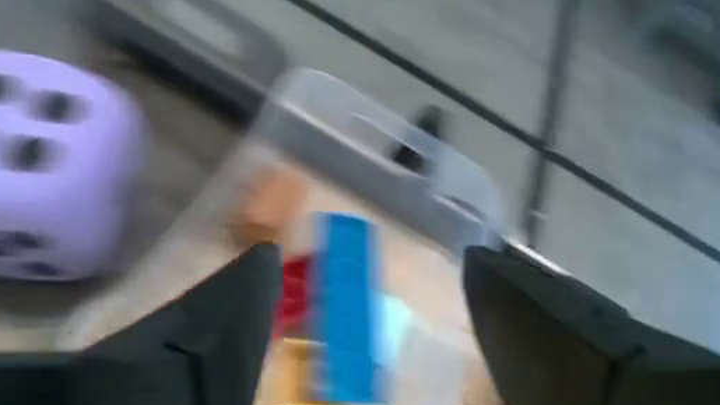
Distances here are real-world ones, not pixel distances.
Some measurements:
Q1. how far is it point <175, 247> to point <133, 277>
No need to be exact.
A1. Around 3 cm

Q2. How distant is point <379, 249> from point <58, 48>? No need to be exact.
A2. Around 24 cm

Q3. Relative to the camera, is point <13, 281> nearer than point <439, 362>? Answer yes or no.
A3. Yes

Q4. Distance, point <13, 281> to point <716, 102>? No need to be exact.
A4. Around 360 cm

